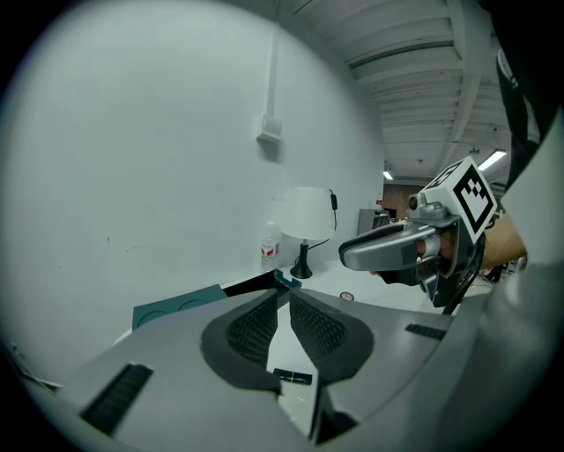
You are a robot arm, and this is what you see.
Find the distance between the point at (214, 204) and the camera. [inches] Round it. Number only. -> 15
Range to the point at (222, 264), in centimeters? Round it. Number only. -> 44
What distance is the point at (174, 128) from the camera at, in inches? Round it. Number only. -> 10
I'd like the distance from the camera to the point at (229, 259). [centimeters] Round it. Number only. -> 45
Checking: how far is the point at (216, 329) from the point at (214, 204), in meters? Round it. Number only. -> 0.40
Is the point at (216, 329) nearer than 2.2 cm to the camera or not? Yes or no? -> no
